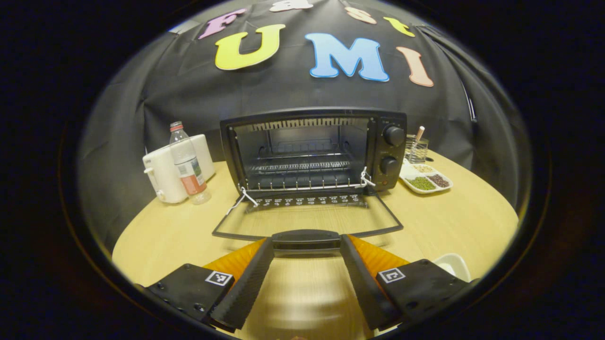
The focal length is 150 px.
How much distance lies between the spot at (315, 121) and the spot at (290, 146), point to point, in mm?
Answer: about 247 millimetres
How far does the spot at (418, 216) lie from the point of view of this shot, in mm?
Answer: about 226 millimetres
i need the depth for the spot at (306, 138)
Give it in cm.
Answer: about 48.1 centimetres
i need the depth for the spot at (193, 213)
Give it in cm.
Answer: about 29.9 centimetres
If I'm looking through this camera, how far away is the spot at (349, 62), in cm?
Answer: about 44.7 centimetres
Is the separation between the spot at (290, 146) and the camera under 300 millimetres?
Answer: no
